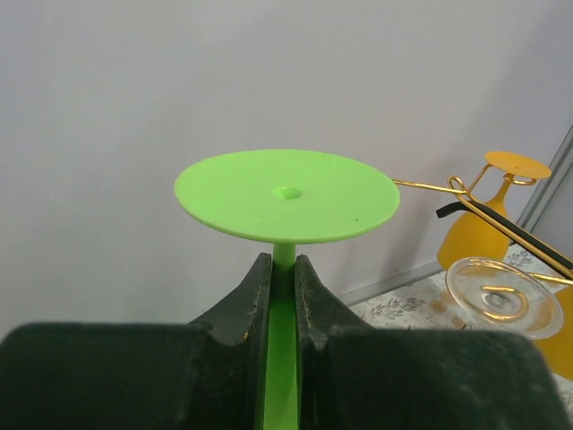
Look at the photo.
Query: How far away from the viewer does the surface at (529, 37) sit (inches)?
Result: 18.4 in.
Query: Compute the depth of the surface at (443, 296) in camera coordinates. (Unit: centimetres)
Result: 61.7 cm.
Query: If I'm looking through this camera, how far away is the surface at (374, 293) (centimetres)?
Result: 62.1 cm.
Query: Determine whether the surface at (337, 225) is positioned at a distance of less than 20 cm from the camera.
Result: Yes.
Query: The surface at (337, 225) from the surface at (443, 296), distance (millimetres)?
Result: 598 mm.
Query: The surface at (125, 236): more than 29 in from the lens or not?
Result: No.
